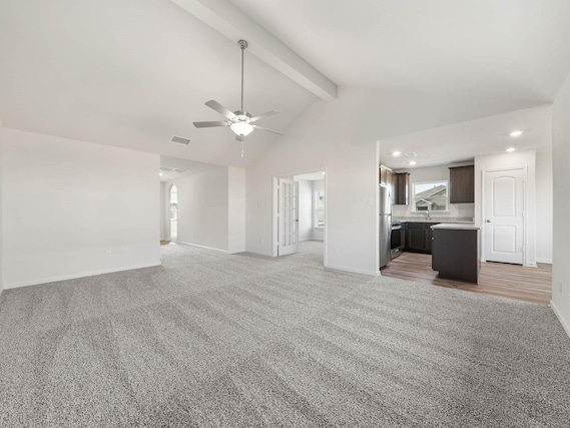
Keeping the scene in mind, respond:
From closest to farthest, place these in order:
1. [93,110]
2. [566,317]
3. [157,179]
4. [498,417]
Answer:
[498,417] → [566,317] → [93,110] → [157,179]

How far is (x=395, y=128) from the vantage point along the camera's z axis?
3.89 meters

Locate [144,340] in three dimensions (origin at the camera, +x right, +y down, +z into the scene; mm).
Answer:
(-1272, 1157, 2237)

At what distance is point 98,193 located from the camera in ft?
15.6

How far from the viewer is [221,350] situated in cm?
203

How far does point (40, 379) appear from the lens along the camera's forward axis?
1.77 metres

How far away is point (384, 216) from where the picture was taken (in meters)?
4.88

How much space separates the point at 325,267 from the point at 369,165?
220 centimetres

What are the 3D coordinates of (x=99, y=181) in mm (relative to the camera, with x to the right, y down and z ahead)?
(-3570, -621, 4788)

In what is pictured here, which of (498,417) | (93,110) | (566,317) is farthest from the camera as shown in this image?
(93,110)

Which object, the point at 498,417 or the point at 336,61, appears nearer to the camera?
the point at 498,417

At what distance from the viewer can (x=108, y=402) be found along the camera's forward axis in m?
1.52

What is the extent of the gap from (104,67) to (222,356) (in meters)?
3.91

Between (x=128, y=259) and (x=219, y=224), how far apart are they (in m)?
2.43

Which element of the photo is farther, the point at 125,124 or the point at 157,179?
the point at 157,179

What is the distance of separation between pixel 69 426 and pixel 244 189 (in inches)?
236

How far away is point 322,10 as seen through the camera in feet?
7.58

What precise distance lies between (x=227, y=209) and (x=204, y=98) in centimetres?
318

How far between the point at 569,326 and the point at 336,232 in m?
3.21

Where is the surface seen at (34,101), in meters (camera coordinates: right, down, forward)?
(-3.60, -1.62, 3.62)

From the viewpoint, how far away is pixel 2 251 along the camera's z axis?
3.87 metres

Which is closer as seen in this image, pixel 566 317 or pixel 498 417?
pixel 498 417

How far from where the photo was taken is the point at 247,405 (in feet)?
4.76
